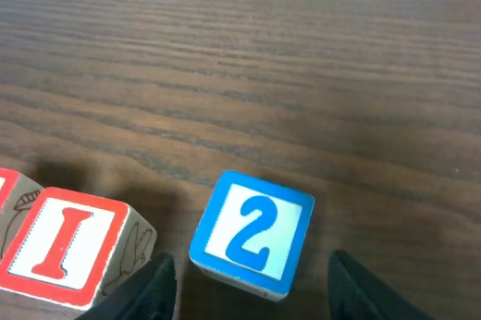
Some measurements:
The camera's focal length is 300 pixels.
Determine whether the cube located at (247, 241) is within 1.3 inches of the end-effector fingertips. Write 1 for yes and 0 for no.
1
